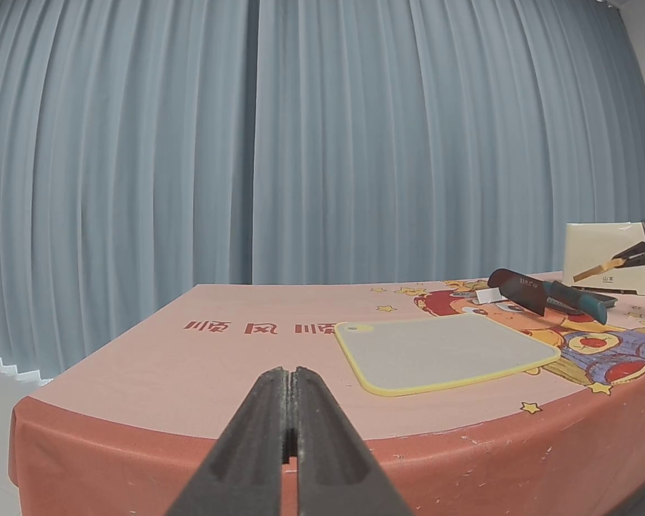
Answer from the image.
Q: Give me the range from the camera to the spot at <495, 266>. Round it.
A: Roughly 137 cm from the viewpoint.
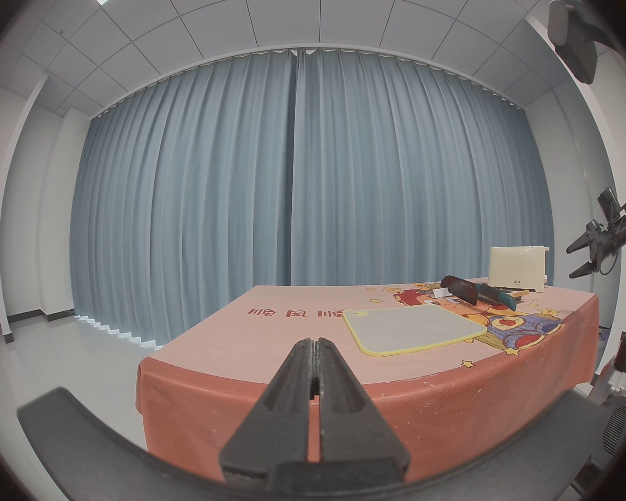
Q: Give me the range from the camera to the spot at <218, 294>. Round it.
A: Roughly 123 cm from the viewpoint.
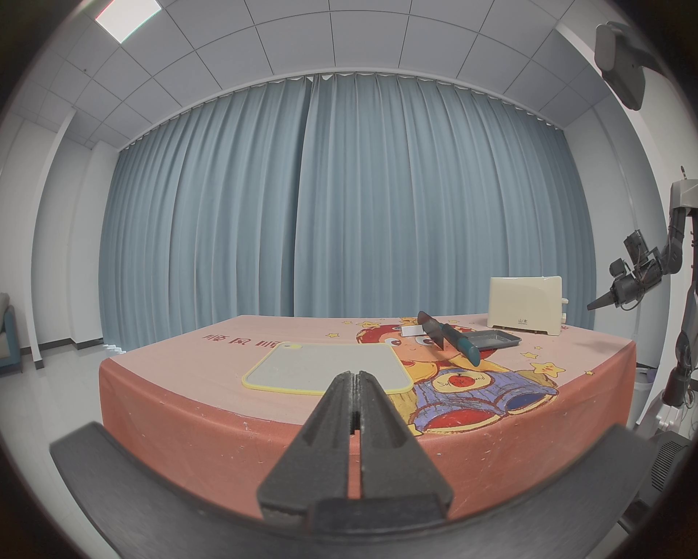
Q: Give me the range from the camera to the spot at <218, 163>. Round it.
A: Roughly 126 cm from the viewpoint.
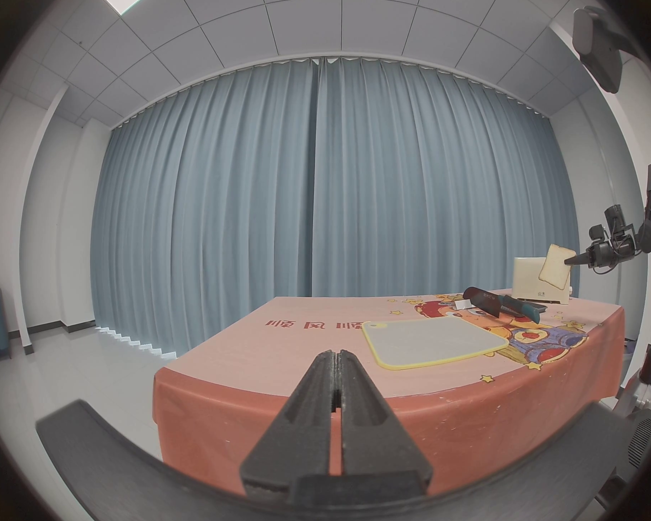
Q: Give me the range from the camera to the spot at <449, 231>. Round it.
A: Roughly 119 cm from the viewpoint.
